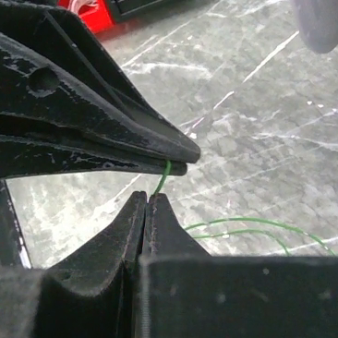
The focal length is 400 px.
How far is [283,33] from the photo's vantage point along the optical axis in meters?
0.41

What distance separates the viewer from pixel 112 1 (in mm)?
487

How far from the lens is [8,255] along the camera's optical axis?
520 millimetres

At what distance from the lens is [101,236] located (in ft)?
0.33

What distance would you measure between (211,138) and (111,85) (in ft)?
0.86

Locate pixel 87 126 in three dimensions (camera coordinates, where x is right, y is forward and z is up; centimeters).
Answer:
(-2.5, 12.3, 1.3)

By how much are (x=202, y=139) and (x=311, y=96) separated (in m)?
0.12

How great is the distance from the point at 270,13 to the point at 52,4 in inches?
13.10

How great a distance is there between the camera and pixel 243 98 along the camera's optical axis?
0.41 metres

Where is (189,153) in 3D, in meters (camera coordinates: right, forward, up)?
(0.008, 0.155, 0.006)

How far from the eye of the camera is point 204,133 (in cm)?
42.2

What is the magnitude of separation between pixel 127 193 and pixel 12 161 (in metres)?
0.34

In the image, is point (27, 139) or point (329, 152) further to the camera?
point (329, 152)

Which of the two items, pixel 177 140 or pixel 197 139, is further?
pixel 197 139

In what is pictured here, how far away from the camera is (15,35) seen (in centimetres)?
12.1

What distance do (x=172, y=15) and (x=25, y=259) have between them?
0.36 metres

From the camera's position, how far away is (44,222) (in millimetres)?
505

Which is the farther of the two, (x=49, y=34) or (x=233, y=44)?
(x=233, y=44)

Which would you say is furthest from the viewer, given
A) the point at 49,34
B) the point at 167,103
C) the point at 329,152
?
the point at 167,103

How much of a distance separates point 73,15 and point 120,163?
6.4 centimetres

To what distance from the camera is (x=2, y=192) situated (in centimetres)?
56.3

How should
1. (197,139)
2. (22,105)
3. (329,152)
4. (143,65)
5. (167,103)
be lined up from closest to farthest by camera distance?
(22,105) < (329,152) < (197,139) < (167,103) < (143,65)

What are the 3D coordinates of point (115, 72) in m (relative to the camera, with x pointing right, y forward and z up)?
(-0.022, 0.163, 0.040)
